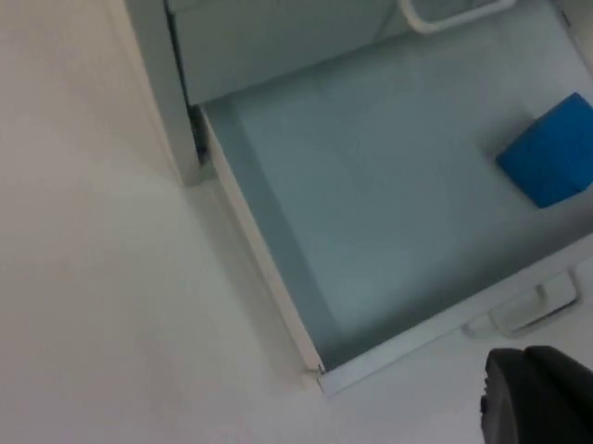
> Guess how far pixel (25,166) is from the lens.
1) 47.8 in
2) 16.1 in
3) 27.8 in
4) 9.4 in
2
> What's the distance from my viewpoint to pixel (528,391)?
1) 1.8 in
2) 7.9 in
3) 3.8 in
3
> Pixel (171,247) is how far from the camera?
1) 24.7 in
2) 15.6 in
2
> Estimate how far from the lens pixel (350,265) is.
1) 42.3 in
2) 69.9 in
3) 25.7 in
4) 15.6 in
4
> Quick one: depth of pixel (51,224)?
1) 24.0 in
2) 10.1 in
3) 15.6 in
3
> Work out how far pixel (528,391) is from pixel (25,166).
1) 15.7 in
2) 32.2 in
1
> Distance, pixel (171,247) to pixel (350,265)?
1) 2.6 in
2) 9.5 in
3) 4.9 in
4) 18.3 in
3
